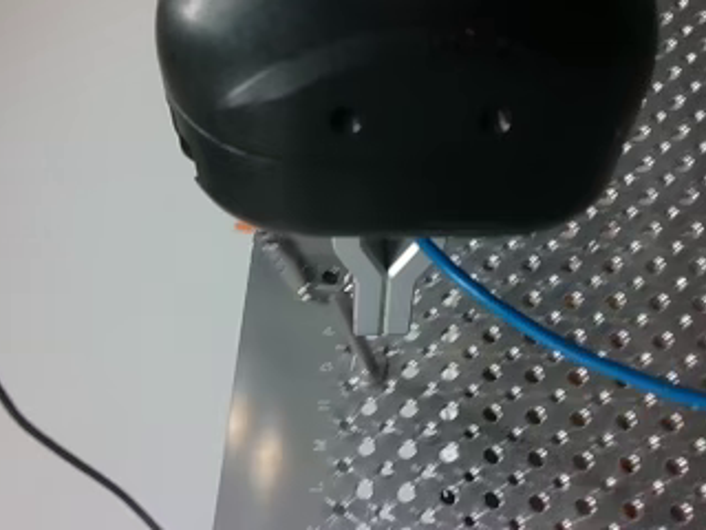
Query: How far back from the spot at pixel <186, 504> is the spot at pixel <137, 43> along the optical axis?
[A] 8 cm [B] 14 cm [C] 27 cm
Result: B
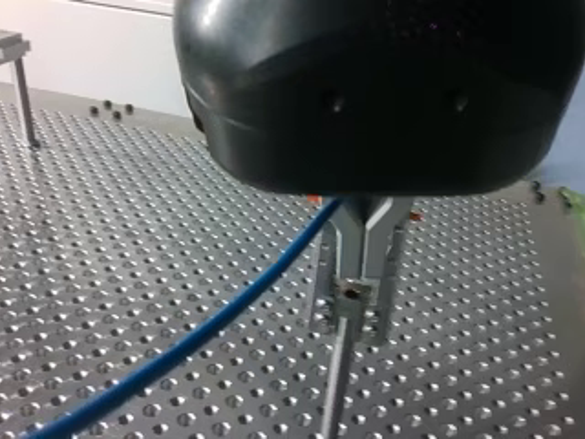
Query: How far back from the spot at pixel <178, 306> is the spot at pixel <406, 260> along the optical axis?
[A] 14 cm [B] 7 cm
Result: B
